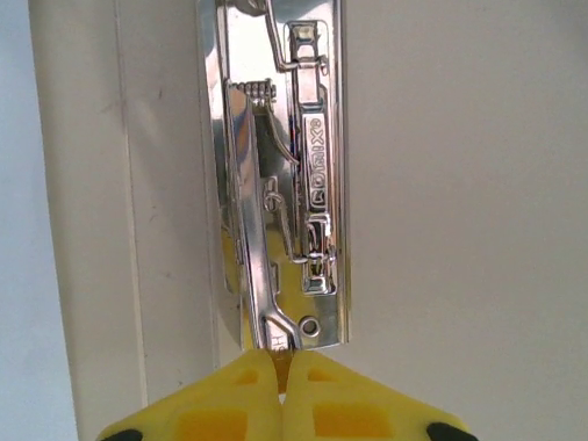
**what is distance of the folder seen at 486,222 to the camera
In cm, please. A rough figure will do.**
The folder seen at 486,222 sits about 13 cm away.

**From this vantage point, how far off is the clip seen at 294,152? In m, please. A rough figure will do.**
0.11 m.

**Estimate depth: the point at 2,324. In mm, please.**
117 mm from the camera.

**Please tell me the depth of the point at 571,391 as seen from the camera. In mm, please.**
I'd estimate 134 mm.

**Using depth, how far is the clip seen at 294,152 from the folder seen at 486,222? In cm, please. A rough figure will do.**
Close to 6 cm.

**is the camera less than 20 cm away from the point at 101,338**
Yes

